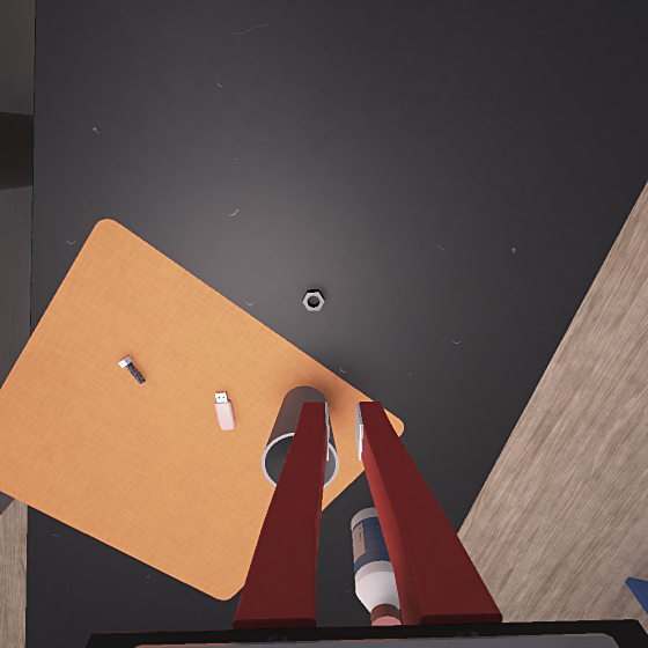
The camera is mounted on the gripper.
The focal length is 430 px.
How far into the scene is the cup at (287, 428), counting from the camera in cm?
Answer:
Roughly 39.1 centimeters from the viewpoint.
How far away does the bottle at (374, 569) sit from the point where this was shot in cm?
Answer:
That's 46.6 centimeters.
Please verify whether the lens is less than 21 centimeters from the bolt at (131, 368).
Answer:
no
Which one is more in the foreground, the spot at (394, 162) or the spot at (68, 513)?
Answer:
It looks like the spot at (394, 162) is nearer.
